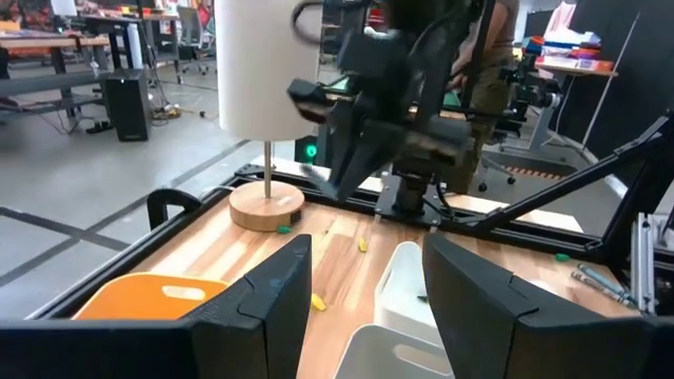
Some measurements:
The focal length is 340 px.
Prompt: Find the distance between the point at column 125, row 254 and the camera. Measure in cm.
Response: 50cm

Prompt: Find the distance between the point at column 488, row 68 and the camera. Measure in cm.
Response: 170cm

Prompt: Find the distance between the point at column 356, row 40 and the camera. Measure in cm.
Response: 27cm

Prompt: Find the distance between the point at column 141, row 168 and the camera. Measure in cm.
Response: 272cm

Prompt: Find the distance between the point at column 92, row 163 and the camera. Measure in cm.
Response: 272cm

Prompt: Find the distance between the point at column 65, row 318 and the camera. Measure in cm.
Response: 40cm

